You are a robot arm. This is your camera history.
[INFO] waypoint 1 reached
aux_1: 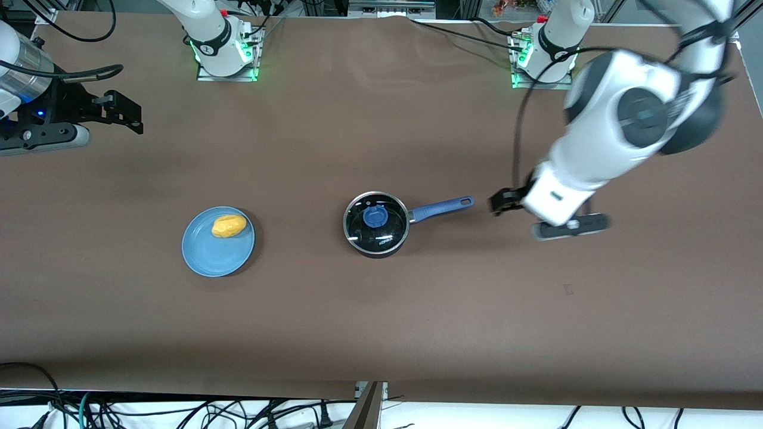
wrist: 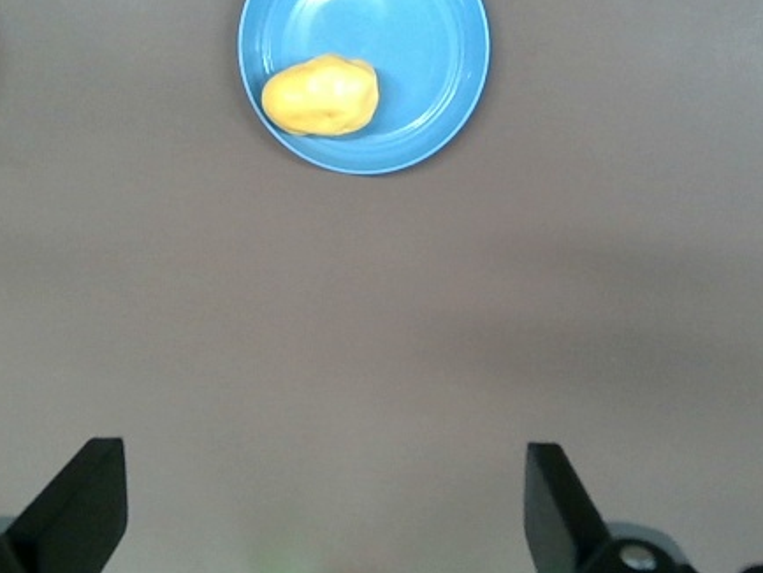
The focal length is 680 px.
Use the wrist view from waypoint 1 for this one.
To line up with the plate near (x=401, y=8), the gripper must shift right.
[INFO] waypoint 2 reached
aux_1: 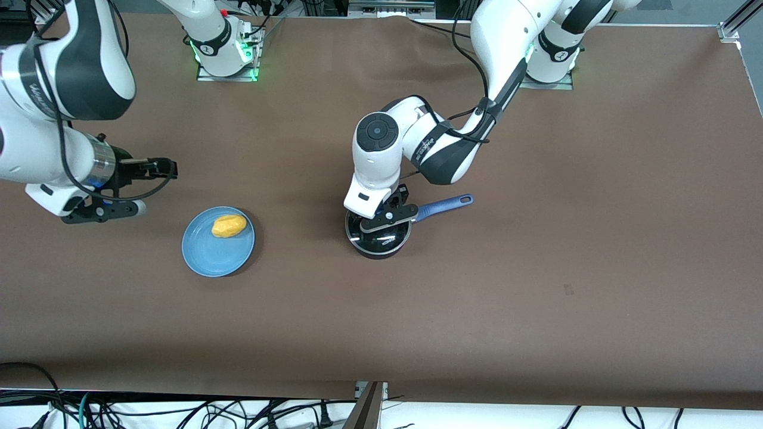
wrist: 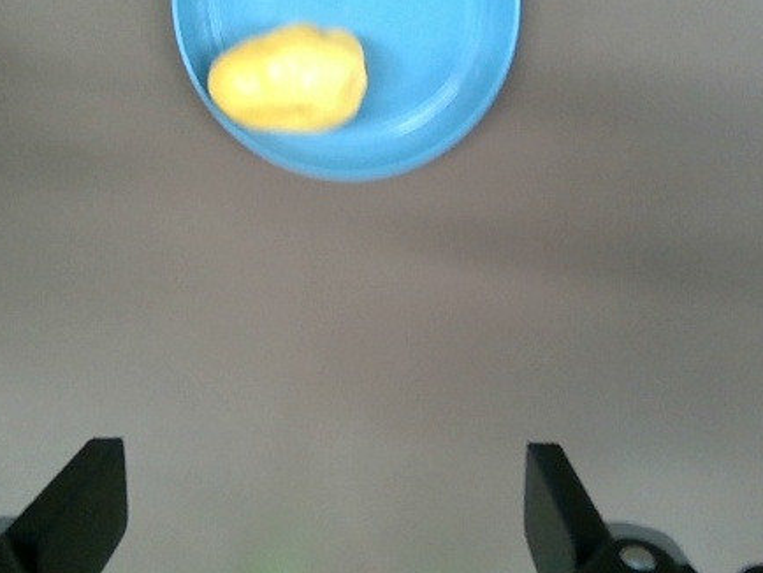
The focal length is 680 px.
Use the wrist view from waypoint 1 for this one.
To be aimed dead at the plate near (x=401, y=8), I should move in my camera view up.
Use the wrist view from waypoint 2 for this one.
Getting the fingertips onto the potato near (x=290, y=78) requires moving 1.3 inches to the left, 4.2 inches up and 8.7 inches forward.
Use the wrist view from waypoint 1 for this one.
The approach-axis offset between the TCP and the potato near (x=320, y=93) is 14.4 inches.
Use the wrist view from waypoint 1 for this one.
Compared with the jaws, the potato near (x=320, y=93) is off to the left.
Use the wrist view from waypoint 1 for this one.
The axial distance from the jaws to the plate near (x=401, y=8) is 16.1 inches.
